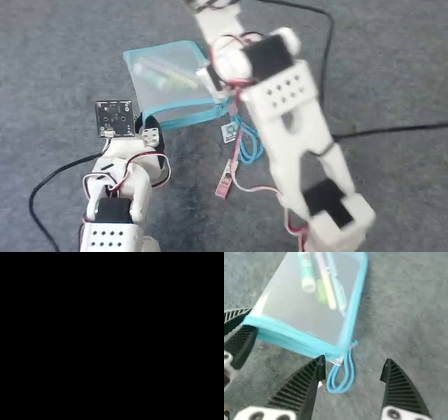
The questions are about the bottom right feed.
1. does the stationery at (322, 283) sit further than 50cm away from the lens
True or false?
False
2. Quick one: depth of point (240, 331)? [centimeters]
17.3cm
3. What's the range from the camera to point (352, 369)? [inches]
11.3in
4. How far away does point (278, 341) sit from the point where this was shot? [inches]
7.7in
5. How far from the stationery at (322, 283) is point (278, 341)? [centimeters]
10.8cm
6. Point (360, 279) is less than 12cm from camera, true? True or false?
False
